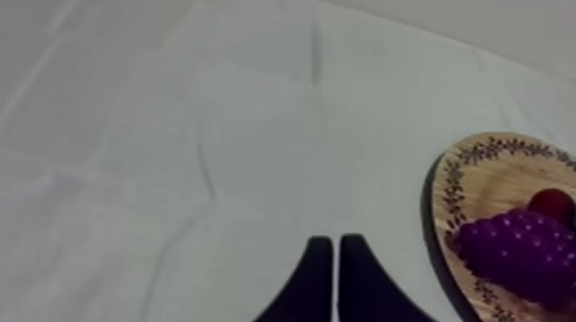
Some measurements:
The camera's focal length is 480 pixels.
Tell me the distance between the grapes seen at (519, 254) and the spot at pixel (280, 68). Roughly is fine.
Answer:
Approx. 30 centimeters
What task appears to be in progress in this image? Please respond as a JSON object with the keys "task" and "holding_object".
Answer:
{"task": "moving a gripper near a plate of fruit-like items", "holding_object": false}
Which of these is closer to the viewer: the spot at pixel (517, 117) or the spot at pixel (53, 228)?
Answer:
The spot at pixel (53, 228)
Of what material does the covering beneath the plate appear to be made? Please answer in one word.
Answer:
Fabric
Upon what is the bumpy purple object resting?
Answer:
On a round patterned plate
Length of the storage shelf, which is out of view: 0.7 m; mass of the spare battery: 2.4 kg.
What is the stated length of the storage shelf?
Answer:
The stated length of the storage shelf is 0.7 m.
